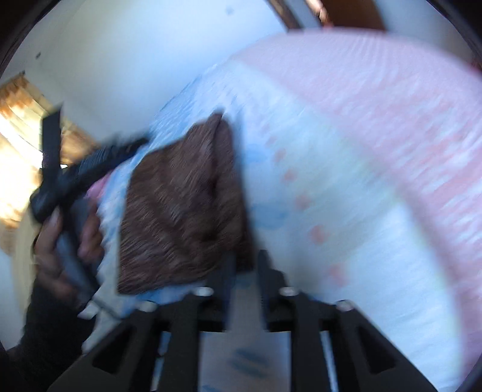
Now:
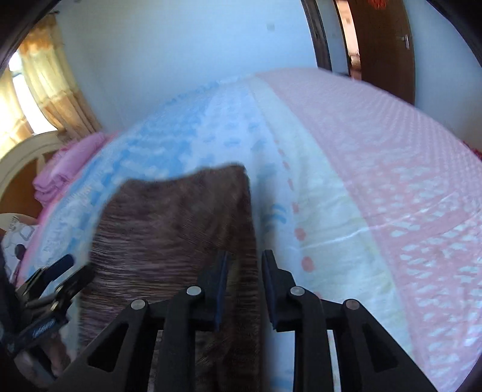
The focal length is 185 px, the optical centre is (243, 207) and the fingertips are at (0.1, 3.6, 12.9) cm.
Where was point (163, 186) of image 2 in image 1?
[166, 152]
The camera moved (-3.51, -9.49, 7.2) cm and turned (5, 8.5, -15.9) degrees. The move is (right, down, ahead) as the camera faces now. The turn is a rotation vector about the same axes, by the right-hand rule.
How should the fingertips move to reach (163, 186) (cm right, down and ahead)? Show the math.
Match in image 1: (166, 152)
Lens distortion: too large to triangulate
Depth ~ 22.5 cm
Right of the camera ~ -10.4 cm
Down from the camera ~ -2.7 cm
From the fingertips = (right, down, depth) - fingertips = (-10.4, -2.7, 22.5) - (0.1, 3.6, 12.9) = (-10.5, -6.3, 9.6) cm
Would the fingertips close on that exact spot? no
